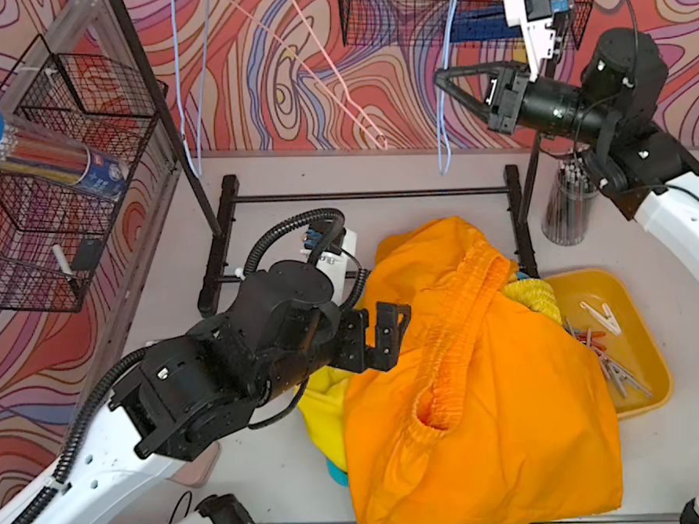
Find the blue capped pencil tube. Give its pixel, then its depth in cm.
(103, 175), 76.6 cm
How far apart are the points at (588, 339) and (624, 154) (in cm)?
46.4
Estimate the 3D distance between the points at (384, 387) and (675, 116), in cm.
85.3
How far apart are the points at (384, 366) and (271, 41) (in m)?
0.721
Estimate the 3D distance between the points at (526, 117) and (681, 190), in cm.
17.0
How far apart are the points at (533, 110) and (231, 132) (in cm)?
81.3
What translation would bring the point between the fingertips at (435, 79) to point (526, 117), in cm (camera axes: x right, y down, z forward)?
9.6, 4.7, -3.3
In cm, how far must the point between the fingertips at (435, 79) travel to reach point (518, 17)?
11.2
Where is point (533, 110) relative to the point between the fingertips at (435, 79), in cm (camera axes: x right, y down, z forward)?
10.1, 4.1, -3.8
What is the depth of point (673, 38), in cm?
104.7
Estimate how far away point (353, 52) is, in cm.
108.3
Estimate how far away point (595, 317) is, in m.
0.970
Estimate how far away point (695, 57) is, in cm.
109.8
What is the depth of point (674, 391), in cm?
83.4
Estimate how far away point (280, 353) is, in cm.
47.3
